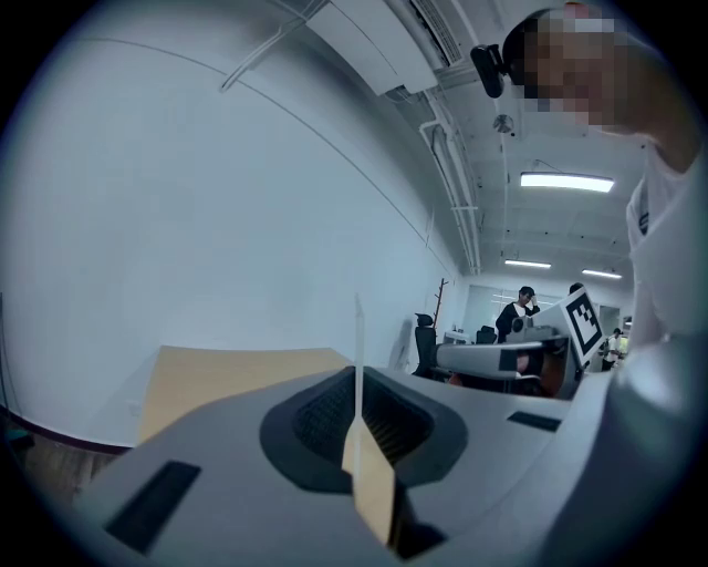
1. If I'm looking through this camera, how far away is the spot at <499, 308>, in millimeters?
3781
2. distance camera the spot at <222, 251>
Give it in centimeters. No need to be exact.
61
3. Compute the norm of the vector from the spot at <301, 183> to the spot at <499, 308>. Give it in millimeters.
5375
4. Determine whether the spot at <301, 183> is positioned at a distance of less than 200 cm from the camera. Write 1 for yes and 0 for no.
1
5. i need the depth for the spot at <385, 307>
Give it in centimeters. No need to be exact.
161
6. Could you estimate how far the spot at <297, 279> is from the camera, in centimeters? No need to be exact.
91
